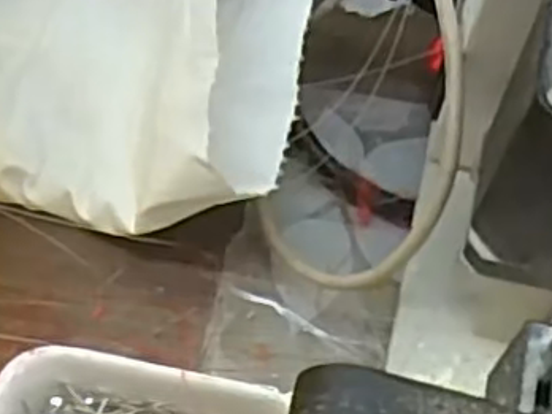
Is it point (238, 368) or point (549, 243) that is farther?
point (238, 368)

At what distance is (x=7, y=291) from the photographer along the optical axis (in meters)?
0.273

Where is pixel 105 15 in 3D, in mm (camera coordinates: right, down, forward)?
(-56, -62, 312)

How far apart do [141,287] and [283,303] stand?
1.62 inches

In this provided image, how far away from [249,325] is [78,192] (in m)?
0.063

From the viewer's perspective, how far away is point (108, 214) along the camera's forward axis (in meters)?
0.274

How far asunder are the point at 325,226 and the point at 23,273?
0.091 m

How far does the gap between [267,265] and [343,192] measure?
3.3 cm

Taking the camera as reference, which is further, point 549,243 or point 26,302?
point 26,302

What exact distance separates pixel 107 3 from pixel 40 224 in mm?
80

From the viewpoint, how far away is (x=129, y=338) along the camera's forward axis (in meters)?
0.267

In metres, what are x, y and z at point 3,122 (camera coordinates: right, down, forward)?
(-0.083, -0.025, 0.287)

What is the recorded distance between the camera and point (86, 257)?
278 mm

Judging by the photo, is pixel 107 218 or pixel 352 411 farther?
pixel 107 218

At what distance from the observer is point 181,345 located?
267 millimetres

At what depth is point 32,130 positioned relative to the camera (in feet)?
0.944

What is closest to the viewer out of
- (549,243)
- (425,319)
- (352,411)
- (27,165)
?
(352,411)

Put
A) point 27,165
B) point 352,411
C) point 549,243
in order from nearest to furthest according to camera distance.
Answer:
point 352,411 → point 549,243 → point 27,165

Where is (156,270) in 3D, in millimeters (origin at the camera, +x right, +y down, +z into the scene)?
(-35, 19, 278)

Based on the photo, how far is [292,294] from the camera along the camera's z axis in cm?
27.7

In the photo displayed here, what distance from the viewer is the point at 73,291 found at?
274 millimetres

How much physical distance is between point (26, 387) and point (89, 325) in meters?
0.042

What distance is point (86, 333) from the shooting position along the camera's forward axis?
0.267 m
